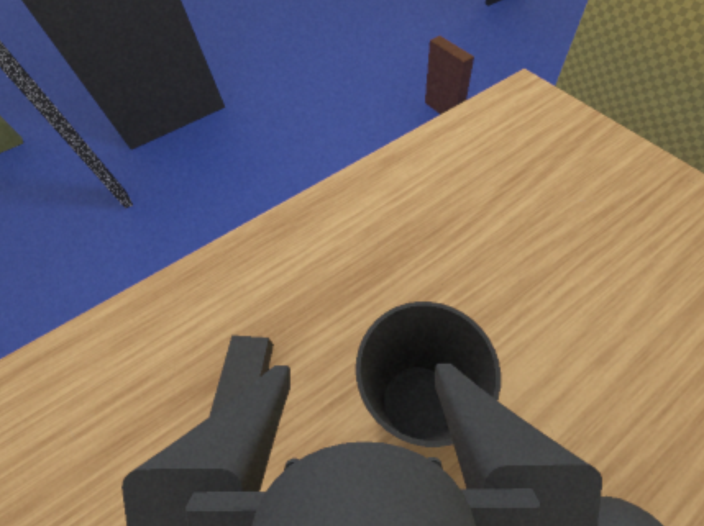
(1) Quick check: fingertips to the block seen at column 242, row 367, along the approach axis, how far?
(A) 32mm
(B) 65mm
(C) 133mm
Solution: (C)
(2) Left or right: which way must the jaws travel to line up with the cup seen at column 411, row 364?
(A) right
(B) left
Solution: (A)
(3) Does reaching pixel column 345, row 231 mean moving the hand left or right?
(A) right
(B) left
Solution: (B)
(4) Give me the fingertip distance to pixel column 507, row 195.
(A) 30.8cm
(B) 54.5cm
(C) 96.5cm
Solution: (A)
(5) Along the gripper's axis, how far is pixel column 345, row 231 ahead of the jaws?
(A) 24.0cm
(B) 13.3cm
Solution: (A)
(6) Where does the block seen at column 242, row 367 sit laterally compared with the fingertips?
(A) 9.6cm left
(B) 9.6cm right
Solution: (A)
